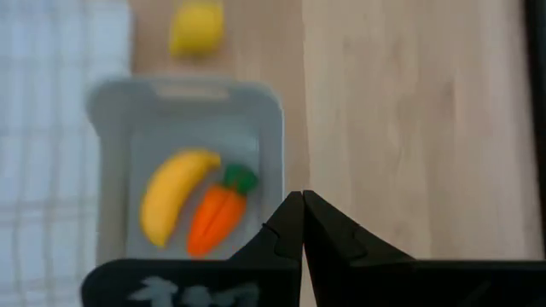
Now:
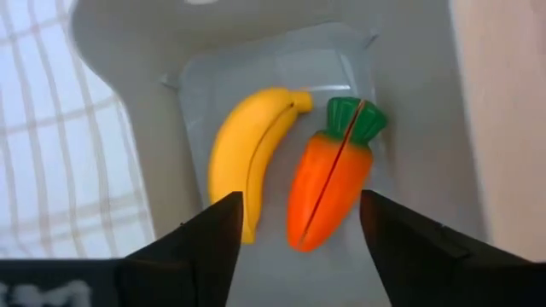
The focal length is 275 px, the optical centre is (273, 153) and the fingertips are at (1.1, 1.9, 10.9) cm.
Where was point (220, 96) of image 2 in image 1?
[159, 145]
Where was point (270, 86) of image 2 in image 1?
[194, 147]
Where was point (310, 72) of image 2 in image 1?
[223, 140]
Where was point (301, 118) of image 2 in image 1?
[211, 168]
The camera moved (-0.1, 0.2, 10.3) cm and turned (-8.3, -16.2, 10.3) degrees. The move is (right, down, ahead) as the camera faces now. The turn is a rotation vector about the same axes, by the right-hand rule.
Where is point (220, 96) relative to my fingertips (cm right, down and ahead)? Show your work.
In image 1: (159, 145)
Lens distortion: small
Without the rotation = (159, 145) rotated by (8.3, 16.2, -10.3) degrees = (239, 119)
Shift in y = 119 − 96 = 23 px
Pixels from centre = 119 − 153 = -34 px
Depth = (focal length × move down − pixels from centre × move ahead) ÷ shift = (275 × 0.2 − (-34) × 10.3) ÷ 23 = (55 − (-350.2)) ÷ 23 = 405.2 ÷ 23 = 17.6 cm
Right of the camera = (x − centre x) × depth ÷ focal length = (220 − 273) × 17.6 ÷ 275 = -3.4 cm
Down from the camera = (y − centre y) × depth ÷ focal length = (96 − 153) × 17.6 ÷ 275 = -3.6 cm
From the fingertips = (right, down, depth) − fingertips = (-3.4, -3.6, 17.6) − (1.1, 1.9, 10.9) = (-4.5, -5.5, 6.7) cm
Between the fingers? no
